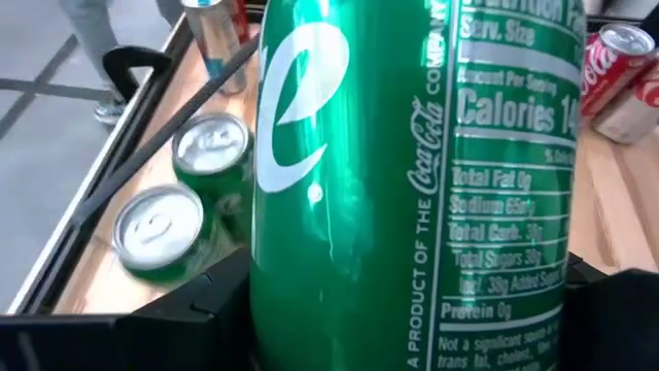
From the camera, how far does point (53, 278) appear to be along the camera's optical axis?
1.109ft

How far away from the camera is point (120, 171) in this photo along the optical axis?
205 millimetres

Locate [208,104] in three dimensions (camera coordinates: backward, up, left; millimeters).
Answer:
(-483, 121, 178)

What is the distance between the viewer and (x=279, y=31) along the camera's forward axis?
6.3 cm

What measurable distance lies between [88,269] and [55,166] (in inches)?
57.94

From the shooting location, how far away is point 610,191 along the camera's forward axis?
1.360 ft

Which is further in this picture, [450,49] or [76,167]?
[76,167]

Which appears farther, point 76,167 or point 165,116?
point 76,167

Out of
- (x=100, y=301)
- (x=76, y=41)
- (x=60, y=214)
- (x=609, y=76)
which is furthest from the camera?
(x=76, y=41)

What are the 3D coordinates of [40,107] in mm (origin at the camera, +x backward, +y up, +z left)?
(-1640, 400, 1445)

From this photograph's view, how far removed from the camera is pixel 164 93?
1.611ft

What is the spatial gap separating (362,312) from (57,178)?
1.813 m

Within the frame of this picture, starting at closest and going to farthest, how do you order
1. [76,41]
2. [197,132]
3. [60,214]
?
[197,132] → [60,214] → [76,41]

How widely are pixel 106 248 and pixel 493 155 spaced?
1.398 ft

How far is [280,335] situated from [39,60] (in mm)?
2477

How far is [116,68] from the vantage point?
1.580 ft

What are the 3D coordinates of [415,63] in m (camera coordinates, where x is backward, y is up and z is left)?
(-0.054, 0.020, -0.014)

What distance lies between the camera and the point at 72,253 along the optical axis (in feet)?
1.171

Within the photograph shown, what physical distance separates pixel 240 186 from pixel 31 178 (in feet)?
5.581

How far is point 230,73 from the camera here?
0.258 m

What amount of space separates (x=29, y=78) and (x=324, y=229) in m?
2.390

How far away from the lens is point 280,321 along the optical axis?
6.5 cm

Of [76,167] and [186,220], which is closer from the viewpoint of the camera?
[186,220]
